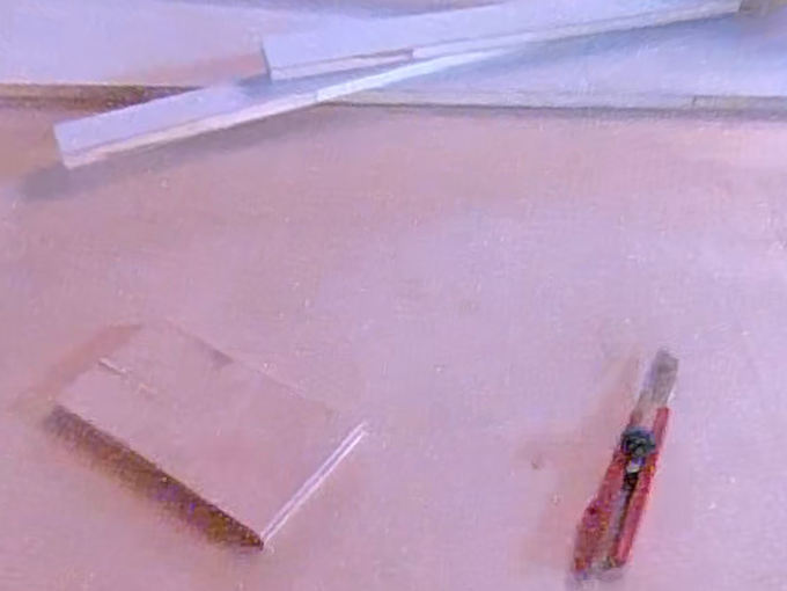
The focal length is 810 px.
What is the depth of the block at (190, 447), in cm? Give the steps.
Edge pixels: (88, 367), (314, 492)
Physical size across the line of sight ≈ 17.9 cm
Apparent size = √((314 - 88)² + (492 - 367)²) = 258 px
Depth = focal length × physical size / apparent size = 810 × 17.9 / 258 = 56.2 cm
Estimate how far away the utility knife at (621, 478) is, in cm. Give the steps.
Edge pixels: (667, 349), (591, 576)
Physical size across the line of sight ≈ 15.1 cm
Apparent size = √((667 - 591)² + (576 - 349)²) = 239 px
Depth = focal length × physical size / apparent size = 810 × 15.1 / 239 = 51.2 cm
